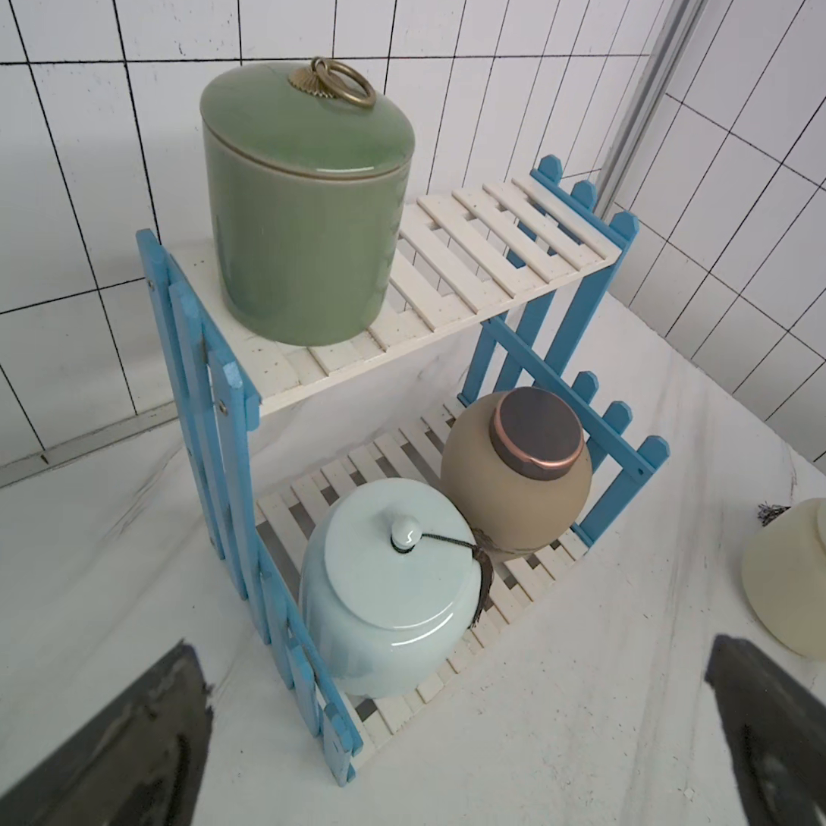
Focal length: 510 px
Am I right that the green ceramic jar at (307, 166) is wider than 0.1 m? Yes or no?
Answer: no
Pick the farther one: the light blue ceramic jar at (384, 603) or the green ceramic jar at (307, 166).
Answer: The light blue ceramic jar, by depth.
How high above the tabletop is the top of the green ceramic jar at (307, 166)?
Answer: Its top is 0.361 m up.
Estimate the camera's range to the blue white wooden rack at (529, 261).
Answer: It's about 0.325 m away.
